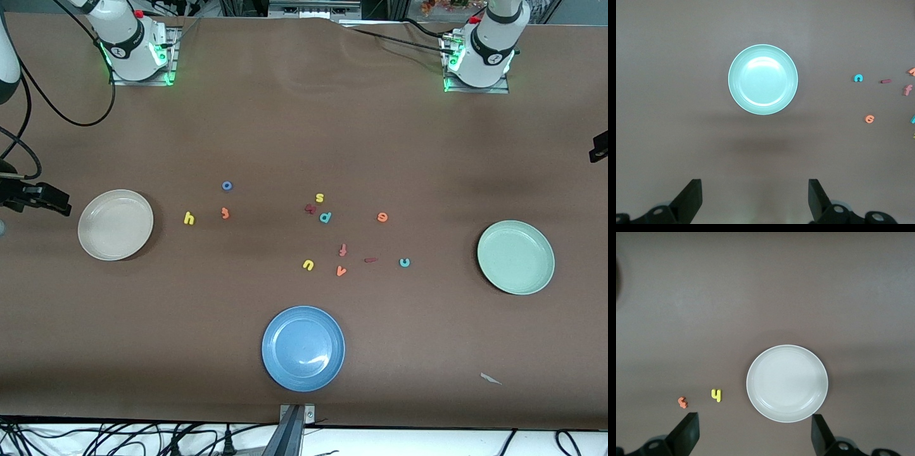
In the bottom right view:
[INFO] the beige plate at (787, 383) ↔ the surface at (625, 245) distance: 520mm
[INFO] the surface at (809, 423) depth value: 500mm
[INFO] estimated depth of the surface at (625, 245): 476mm
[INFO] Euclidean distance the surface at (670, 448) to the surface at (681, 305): 434mm
